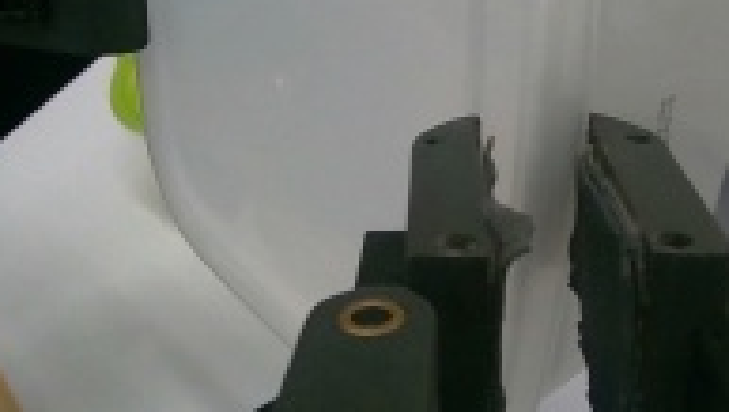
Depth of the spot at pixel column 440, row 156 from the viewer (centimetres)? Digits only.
9.5

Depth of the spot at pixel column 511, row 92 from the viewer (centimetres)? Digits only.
10.5

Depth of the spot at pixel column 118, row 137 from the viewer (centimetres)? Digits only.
47.0

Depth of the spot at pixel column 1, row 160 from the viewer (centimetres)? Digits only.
50.8

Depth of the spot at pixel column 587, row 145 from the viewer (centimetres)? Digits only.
10.5

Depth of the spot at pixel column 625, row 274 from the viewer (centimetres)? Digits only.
7.7

